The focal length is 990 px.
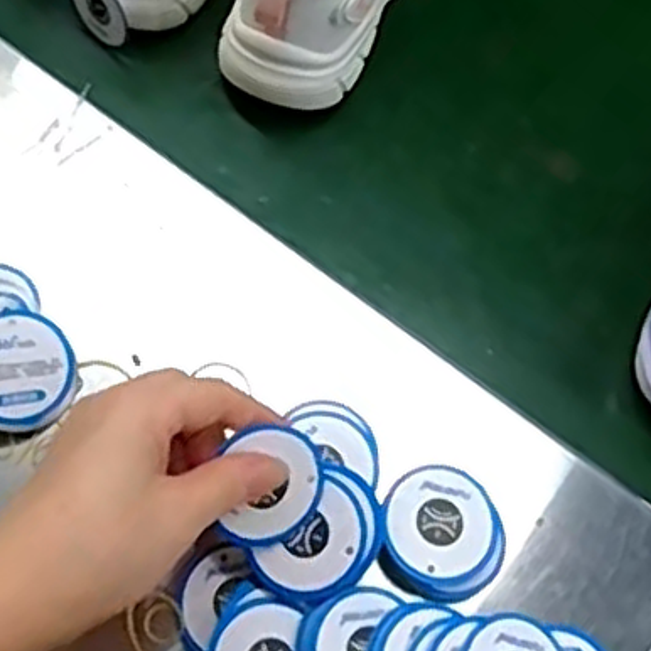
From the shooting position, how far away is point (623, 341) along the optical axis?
1.686 ft

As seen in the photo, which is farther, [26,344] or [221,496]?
[26,344]

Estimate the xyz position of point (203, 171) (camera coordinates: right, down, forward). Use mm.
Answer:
(-67, -85, 537)

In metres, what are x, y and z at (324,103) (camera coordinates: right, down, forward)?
(0.000, -0.123, 0.544)

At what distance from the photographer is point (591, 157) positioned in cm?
54.6

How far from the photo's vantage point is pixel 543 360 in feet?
1.665

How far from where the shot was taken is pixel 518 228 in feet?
1.740

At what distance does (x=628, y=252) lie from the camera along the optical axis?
1.729 feet

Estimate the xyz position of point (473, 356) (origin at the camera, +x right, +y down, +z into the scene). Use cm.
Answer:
(7.4, 1.5, 50.5)

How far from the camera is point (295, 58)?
519 millimetres

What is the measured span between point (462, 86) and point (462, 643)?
1.011 ft

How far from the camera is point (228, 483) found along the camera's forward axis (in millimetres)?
378

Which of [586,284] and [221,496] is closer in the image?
[221,496]

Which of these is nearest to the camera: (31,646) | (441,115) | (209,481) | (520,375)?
(31,646)

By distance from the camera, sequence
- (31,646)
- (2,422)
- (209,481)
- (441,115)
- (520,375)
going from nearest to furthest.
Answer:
1. (31,646)
2. (209,481)
3. (2,422)
4. (520,375)
5. (441,115)

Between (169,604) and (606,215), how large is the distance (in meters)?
0.299

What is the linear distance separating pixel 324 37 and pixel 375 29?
55 mm

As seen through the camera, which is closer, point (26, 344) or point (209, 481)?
point (209, 481)

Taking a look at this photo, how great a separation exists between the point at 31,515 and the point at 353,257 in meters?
0.244

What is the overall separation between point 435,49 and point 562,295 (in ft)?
0.559

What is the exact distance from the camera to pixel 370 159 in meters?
0.549

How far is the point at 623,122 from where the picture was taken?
0.555 metres

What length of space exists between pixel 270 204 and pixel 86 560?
25.6 cm
